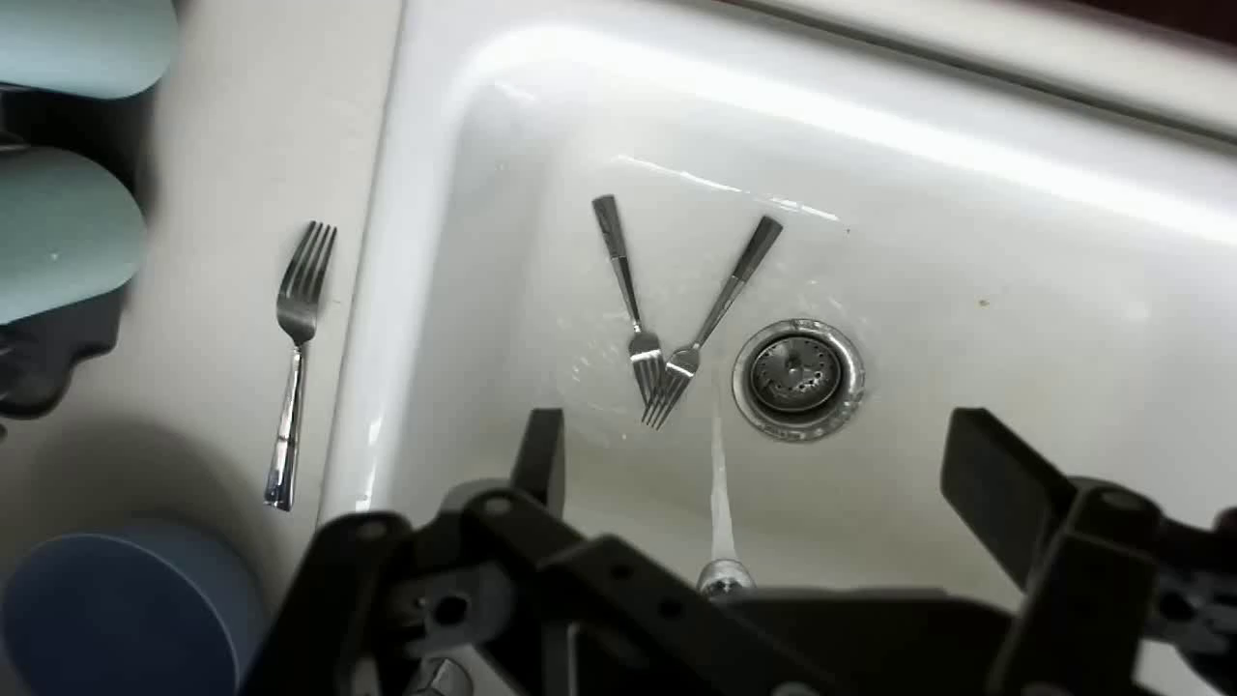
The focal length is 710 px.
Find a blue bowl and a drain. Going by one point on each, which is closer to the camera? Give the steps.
Blue bowl: at (121, 620), depth ~ 53.2 cm
Drain: at (797, 371), depth ~ 59.9 cm
Comparison: 53.2 < 59.9
Closer: blue bowl
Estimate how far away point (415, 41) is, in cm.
39.6
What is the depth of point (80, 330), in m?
0.451
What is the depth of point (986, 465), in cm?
14.4
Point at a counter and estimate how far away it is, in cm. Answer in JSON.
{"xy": [243, 116], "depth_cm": 42.5}
